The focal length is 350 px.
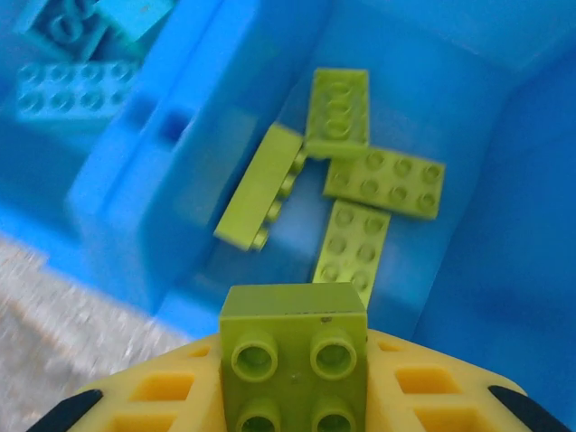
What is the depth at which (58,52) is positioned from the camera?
0.194 m

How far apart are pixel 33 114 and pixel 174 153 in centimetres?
14.5

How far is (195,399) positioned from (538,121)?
201 millimetres

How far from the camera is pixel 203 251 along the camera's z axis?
18.0 cm

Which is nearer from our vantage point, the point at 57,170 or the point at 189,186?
the point at 189,186

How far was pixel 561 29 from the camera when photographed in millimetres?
186

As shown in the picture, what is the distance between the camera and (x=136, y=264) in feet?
0.369

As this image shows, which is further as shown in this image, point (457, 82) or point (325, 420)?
point (457, 82)

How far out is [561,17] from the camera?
0.597 ft

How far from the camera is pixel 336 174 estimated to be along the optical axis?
0.191 m

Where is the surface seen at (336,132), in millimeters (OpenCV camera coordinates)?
(26, -44, 184)

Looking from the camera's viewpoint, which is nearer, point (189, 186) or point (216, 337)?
point (216, 337)

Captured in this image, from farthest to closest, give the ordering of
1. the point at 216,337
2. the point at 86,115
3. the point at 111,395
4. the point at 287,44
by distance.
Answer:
the point at 86,115
the point at 287,44
the point at 216,337
the point at 111,395

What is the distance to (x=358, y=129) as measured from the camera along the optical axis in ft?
0.601

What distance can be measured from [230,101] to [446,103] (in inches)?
6.31

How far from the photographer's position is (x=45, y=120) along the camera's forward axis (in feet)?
0.635

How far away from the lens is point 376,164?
195mm

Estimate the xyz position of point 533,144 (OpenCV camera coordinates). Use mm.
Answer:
(122, -36, 174)

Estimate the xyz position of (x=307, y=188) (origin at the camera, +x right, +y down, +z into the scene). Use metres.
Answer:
(0.012, -0.016, 0.210)

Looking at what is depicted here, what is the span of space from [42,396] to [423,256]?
228 mm

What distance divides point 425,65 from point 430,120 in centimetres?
3.7

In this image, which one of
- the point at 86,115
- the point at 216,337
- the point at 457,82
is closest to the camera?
the point at 216,337

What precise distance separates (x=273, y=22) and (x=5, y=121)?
0.596ft
